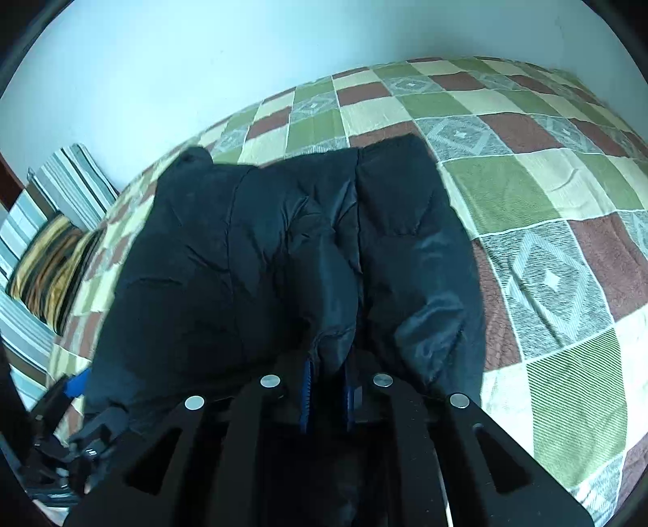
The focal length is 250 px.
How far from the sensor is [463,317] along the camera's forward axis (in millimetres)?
93

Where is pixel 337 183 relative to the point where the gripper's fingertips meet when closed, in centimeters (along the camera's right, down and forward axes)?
(0.4, -8.5, 0.3)

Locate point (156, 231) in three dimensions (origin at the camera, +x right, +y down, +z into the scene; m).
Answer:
(-0.128, -0.030, 0.152)

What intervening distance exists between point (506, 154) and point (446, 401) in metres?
0.289

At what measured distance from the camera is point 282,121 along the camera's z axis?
1.375ft

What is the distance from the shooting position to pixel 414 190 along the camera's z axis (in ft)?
0.389

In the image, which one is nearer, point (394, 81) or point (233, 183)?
point (233, 183)

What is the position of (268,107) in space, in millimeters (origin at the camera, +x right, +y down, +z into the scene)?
(-145, -402, 500)

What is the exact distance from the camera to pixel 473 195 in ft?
0.659

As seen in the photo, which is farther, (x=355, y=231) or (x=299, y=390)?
(x=355, y=231)

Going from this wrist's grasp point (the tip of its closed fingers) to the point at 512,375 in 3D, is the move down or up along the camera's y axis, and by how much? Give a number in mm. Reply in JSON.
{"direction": "down", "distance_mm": 29}

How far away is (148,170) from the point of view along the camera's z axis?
2.220 ft

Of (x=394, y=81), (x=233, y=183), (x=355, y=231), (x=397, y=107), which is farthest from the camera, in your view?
(x=394, y=81)

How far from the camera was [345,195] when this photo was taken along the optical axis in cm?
12.8

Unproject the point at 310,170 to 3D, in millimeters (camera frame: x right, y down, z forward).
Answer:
(-11, -61, 142)

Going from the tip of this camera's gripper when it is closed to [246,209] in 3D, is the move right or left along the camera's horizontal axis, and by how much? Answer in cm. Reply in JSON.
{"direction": "left", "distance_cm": 4.7}

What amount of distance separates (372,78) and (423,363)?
0.568m

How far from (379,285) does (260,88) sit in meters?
0.728

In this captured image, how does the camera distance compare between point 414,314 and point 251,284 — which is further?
point 251,284

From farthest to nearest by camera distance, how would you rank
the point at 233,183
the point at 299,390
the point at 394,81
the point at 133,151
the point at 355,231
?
1. the point at 133,151
2. the point at 394,81
3. the point at 233,183
4. the point at 355,231
5. the point at 299,390

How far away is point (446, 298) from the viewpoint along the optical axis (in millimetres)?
94

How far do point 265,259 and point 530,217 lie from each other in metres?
0.225

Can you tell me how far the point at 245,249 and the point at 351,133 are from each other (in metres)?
0.281

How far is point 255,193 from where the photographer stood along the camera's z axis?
138 millimetres

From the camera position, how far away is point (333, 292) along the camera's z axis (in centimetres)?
9.2

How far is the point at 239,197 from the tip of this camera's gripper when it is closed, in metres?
0.098

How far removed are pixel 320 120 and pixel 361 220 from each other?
13.52 inches
